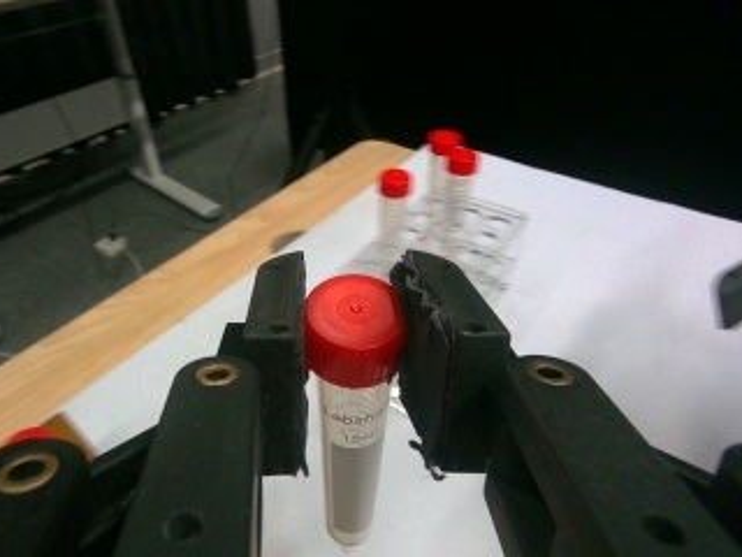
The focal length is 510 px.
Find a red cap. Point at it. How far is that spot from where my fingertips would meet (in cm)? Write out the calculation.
Where the fingertips would meet: pixel (349, 312), depth ≈ 11.4 cm
Red cap: pixel (355, 330), depth ≈ 8.1 cm
Forward = object depth − fingertip depth = 8.1 − 11.4 = -3.3 cm
Right of the fingertips ≈ -0.2 cm
Down from the fingertips ≈ 0.1 cm
Distance = √(forward² + right² + down²) = √((-3.3)² + (-0.2)² + 0.1²) = 3.3 cm
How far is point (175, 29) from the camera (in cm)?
218.1
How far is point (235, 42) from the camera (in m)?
2.442
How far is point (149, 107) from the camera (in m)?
2.241
